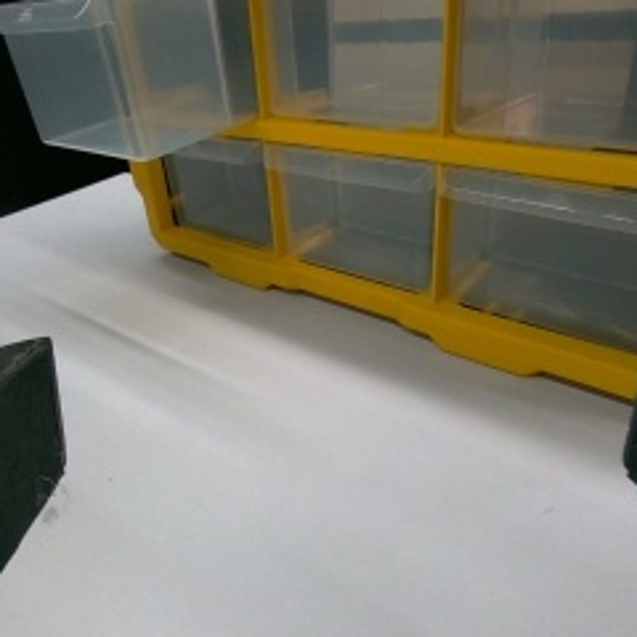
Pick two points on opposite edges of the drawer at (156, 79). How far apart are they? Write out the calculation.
Physical size ≈ 13.6 cm
Edges: (19, 79), (250, 79)
Size in pixels = 250 - 19 = 231 px
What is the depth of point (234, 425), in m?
0.29
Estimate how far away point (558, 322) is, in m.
0.30
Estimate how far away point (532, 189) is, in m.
0.26
